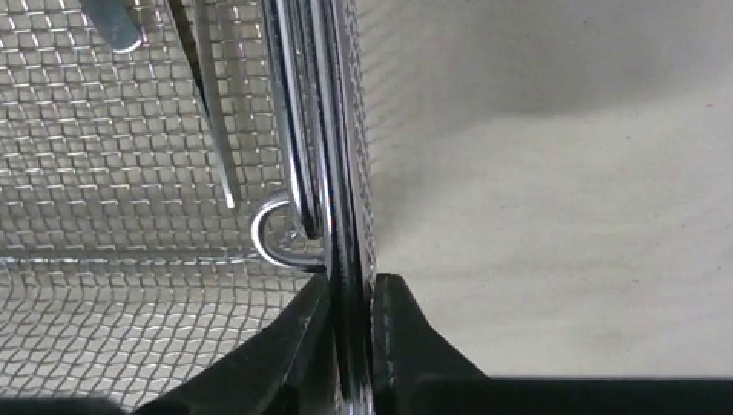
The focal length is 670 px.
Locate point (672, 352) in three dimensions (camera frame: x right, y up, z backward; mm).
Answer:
(95, -45, -204)

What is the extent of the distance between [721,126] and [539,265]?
0.062 meters

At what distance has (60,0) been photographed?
172 millimetres

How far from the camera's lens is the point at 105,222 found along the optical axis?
0.671 feet

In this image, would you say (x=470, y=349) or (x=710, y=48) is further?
(x=470, y=349)

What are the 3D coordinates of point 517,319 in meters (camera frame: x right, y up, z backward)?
(0.047, -0.035, -0.205)

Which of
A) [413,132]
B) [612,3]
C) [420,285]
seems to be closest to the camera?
[612,3]

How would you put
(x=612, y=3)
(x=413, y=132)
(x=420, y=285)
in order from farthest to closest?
(x=420, y=285) → (x=413, y=132) → (x=612, y=3)

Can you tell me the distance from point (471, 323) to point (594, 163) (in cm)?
6.4

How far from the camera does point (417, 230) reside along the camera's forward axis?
194 mm

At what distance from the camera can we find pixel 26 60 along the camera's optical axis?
182 millimetres

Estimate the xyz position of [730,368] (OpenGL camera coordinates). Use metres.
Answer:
(0.114, -0.050, -0.204)

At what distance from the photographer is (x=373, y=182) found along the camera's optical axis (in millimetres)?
188

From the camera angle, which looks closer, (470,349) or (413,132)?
(413,132)

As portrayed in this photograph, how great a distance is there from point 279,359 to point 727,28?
135mm

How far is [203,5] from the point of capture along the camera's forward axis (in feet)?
0.551

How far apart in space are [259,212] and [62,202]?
0.061 metres

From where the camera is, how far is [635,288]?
194 mm

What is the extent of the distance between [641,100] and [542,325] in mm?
76

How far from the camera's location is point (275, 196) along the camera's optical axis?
19.3 cm

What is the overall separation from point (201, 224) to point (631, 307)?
0.131 m

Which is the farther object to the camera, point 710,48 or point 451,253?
point 451,253

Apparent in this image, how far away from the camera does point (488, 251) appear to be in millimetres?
195
